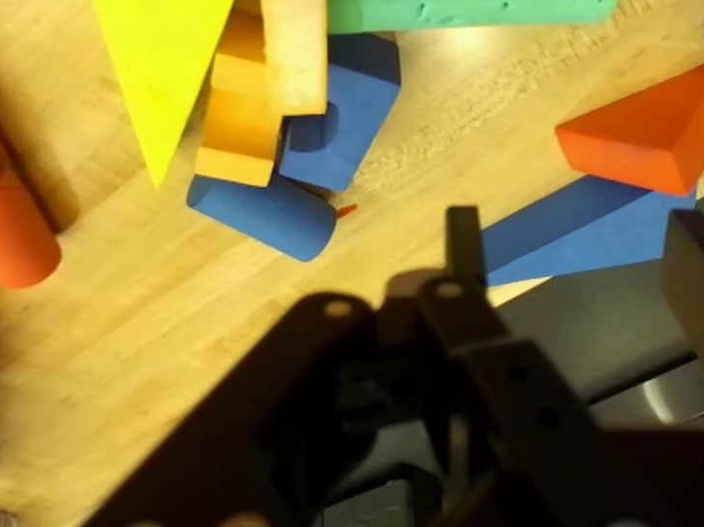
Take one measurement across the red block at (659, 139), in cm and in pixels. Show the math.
Physical size ~ 6.1 cm
Edges: (639, 91), (683, 195)
Size in the image = sqrt((683 - 639)**2 + (195 - 91)**2) = 113 px
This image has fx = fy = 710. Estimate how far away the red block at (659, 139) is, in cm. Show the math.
Distance from the camera = focal length * physical size / size in the image = 710 * 6.1 / 113 = 38.3 cm
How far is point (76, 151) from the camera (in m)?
0.387
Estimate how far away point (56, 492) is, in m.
0.638
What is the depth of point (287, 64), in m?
0.272
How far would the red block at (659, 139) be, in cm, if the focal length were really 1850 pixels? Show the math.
Distance from the camera = focal length * physical size / size in the image = 1850 * 6.1 / 113 = 99.9 cm
